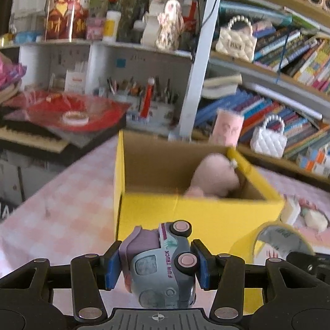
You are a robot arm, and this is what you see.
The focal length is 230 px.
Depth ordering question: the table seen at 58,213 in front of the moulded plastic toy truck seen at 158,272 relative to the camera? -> nope
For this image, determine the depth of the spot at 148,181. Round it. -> 49 centimeters
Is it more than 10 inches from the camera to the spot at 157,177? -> yep
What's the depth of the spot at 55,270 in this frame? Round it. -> 8 centimeters
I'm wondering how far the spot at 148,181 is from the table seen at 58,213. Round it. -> 20 centimeters
